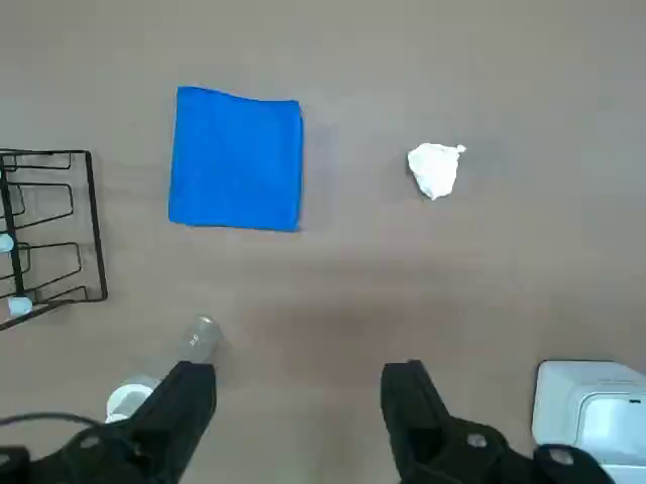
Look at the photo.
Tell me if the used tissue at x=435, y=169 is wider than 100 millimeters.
No.
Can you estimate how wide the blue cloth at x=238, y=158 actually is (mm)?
182
